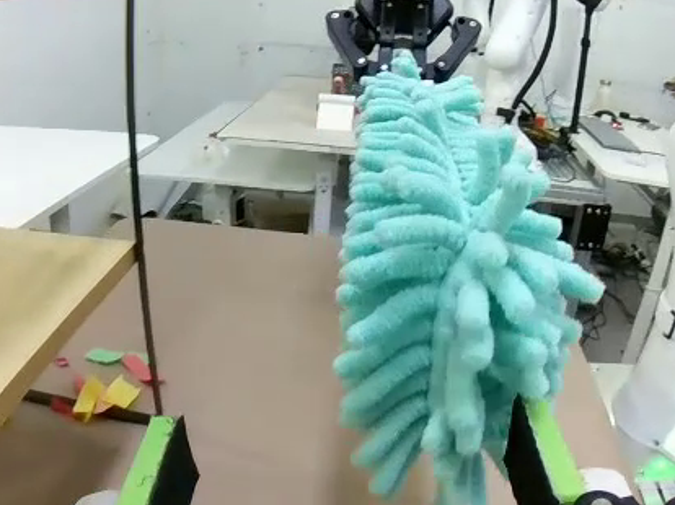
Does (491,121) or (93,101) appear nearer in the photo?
(491,121)

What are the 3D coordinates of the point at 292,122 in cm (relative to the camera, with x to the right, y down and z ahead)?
(-13.3, -38.9, 173.9)

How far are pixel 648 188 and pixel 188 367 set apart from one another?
164.7 centimetres

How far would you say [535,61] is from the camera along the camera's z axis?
1553mm

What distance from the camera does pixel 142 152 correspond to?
3.797ft

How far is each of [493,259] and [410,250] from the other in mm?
23

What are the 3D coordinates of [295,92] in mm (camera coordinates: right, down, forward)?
(-153, -605, 2166)

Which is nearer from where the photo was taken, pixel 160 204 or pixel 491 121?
pixel 491 121

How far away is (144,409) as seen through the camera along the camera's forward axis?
46.1 cm

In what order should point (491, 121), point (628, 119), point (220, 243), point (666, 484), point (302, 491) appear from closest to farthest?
1. point (302, 491)
2. point (666, 484)
3. point (220, 243)
4. point (491, 121)
5. point (628, 119)

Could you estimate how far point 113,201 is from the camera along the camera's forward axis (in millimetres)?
2670

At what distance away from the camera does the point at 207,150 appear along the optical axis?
1.937 m

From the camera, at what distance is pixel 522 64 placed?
1.523 meters

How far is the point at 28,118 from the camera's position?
1.935 meters

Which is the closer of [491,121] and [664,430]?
[664,430]

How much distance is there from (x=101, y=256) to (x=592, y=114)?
233.4 centimetres

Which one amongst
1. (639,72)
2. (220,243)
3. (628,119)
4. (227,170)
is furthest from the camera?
(639,72)

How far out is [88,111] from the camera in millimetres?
2396

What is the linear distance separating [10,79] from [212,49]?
1506 mm

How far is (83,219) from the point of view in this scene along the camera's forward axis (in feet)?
7.825

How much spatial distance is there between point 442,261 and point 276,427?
0.354 m

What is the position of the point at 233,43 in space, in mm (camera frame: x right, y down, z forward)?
(-568, -1166, 3107)

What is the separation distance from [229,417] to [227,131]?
50.37 inches
